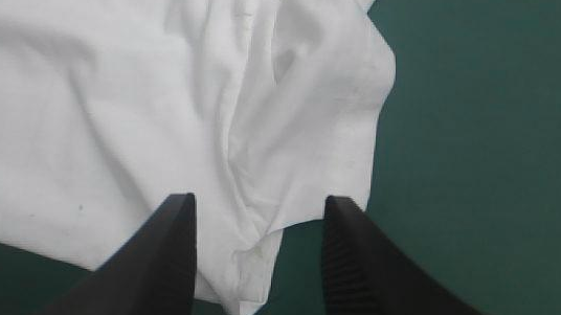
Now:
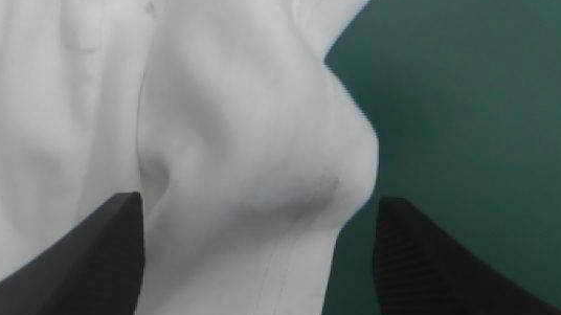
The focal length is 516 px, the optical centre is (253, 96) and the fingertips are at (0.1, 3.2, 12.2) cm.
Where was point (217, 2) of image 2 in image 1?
out of view
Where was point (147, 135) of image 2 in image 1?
[278, 49]
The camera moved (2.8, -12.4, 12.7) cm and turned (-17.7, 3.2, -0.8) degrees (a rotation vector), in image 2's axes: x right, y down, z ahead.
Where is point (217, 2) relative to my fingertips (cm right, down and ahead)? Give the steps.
In image 1: out of view, so can't triangulate
Depth ≈ 12.4 cm
Right of the camera = (x - centre x) * depth / focal length = (217 - 253) * 12.4 / 516 = -0.9 cm
Down from the camera = (y - centre y) * depth / focal length = (2 - 96) * 12.4 / 516 = -2.3 cm
Offset = (right, down, depth) - fingertips = (-0.9, -2.3, 12.4) - (0.1, 3.2, 12.2) = (-1.0, -5.5, 0.2) cm
If I closed now, would that point be between the fingertips? no
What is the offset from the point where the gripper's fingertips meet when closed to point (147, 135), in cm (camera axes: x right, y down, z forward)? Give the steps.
In image 1: (278, 49)
Lens distortion: small
Without the rotation = (278, 49) rotated by (17.7, -3.2, 0.8) degrees = (252, -122)
Parallax in y = -122 - 135 = -257 px
Pixels from centre = -122 - 96 = -218 px
Depth = (focal length * move down - pixels from centre * move ahead) / parallax = (516 * (-12.4) - (-218) * 12.7) / (-257) = (-6398.4 - (-2768.6)) / (-257) = -3629.8 / (-257) = 14.1 cm
Right of the camera = (x - centre x) * depth / focal length = (147 - 253) * 14.1 / 516 = -2.9 cm
Down from the camera = (y - centre y) * depth / focal length = (135 - 96) * 14.1 / 516 = 1.1 cm
Offset = (right, down, depth) - fingertips = (-2.9, 1.1, 14.1) - (0.1, 3.2, 12.2) = (-3.0, -2.1, 1.9) cm
If I closed now, would that point be between the fingertips? no
